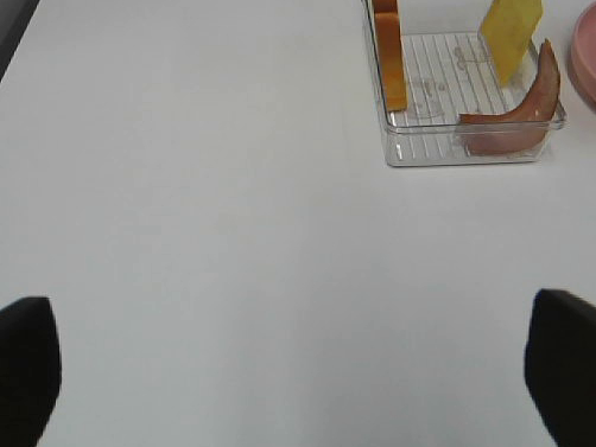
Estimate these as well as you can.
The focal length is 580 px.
- how far away is the spot at pixel (374, 434) from the camera in this shot
Tell me briefly.
- In this image, the depth of the spot at pixel (374, 434) is roughly 35.0 cm.
- Given 90 cm, is the spot at pixel (355, 241) nearer the camera than that?
- Yes.
- is the spot at pixel (462, 304) nearer to camera compared to the spot at pixel (494, 146)
- Yes.
- What's the range from the camera to the spot at pixel (191, 306)? Tell me briefly.
- The spot at pixel (191, 306) sits 40.1 cm from the camera.
